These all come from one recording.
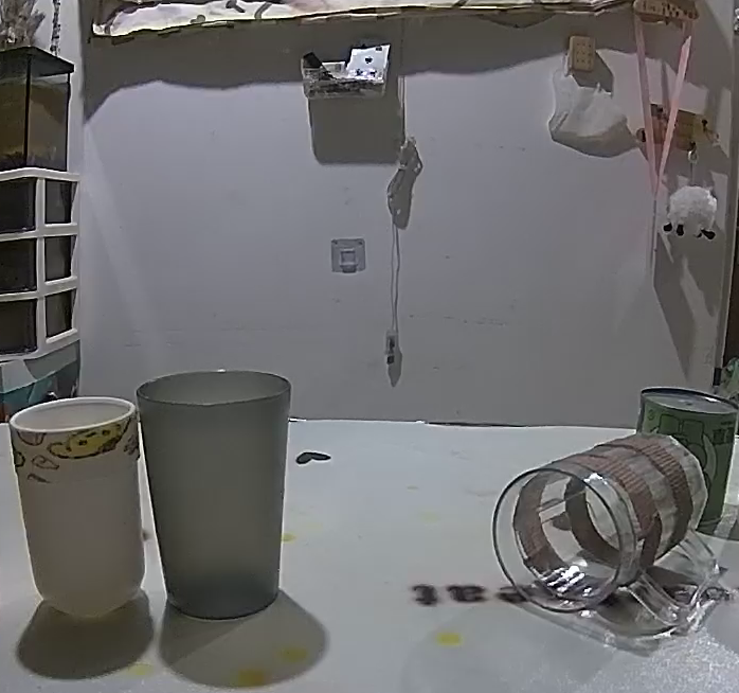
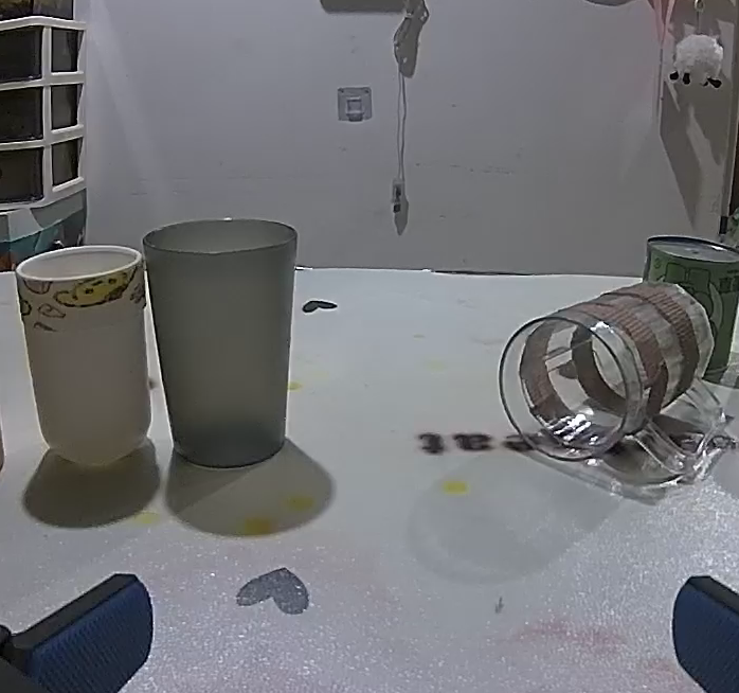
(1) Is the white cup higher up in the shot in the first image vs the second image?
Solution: no
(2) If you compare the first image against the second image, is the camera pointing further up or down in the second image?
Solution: down
